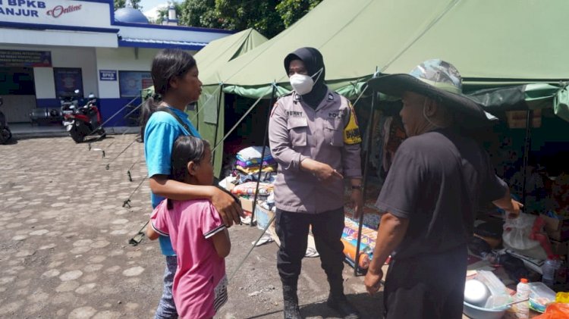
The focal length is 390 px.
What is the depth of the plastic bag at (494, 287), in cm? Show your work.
Edges: (488, 270), (498, 308)
Actual size ≈ 26.2 cm
Apparent size = √((498 - 488)² + (308 - 270)²) = 39 px
Distance = focal length · actual size / apparent size = 390 · 26.2 / 39 = 262.0 cm
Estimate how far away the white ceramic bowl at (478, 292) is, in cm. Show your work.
Edges: (476, 279), (476, 306)
Actual size ≈ 17.8 cm
Apparent size = 306 - 279 = 27 px
Distance = focal length · actual size / apparent size = 390 · 17.8 / 27 = 257.1 cm
